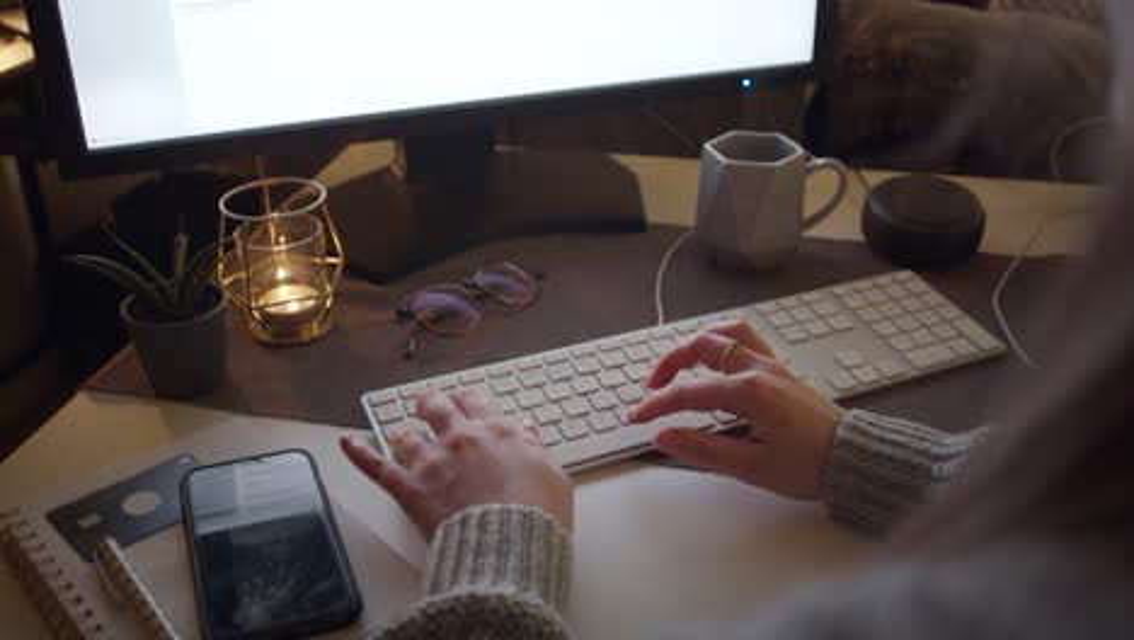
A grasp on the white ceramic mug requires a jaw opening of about 10 centimeters.
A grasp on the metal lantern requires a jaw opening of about 8 centimeters.
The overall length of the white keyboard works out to 39 centimeters.
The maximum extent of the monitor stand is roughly 23 centimeters.
